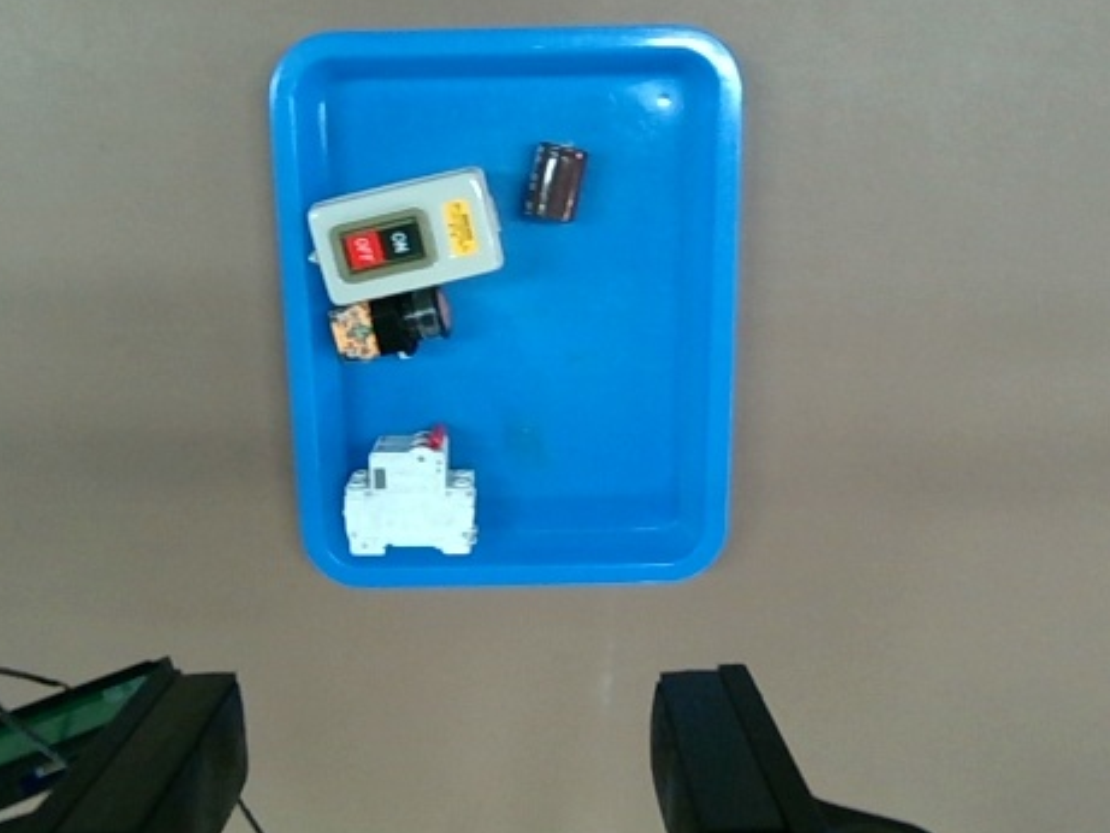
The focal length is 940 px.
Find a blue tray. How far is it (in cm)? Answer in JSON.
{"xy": [579, 381], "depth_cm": 58.7}
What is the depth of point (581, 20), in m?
0.535
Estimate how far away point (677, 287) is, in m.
0.571
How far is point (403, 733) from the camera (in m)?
0.646
